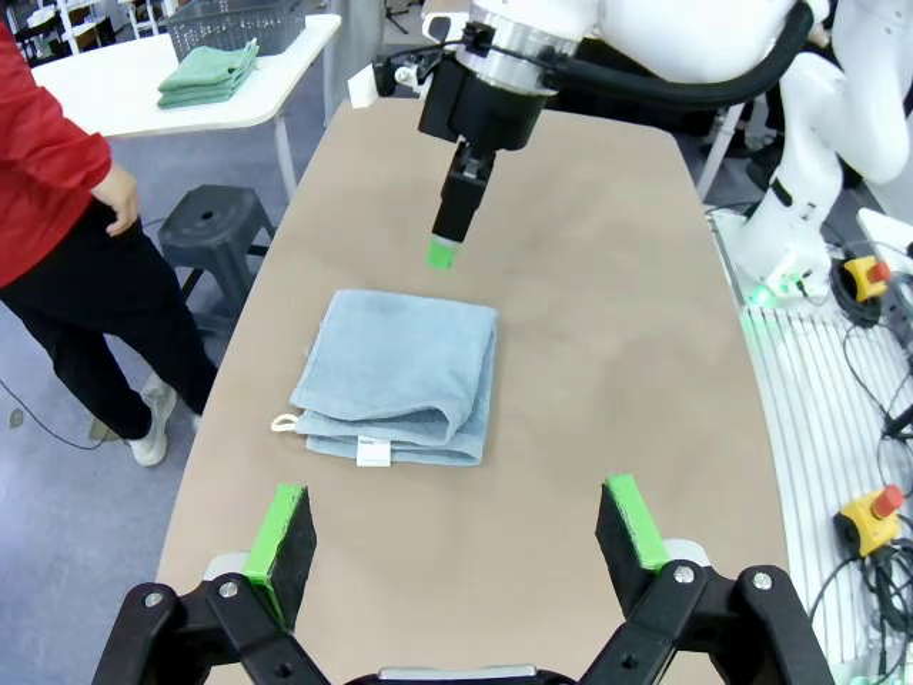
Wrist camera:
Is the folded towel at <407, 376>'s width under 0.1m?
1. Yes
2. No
2.
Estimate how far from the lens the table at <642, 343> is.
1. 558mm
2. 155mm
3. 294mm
1.
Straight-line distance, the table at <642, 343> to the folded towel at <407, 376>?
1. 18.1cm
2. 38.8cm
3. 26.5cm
3.
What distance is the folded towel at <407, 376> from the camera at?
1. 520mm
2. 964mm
1.
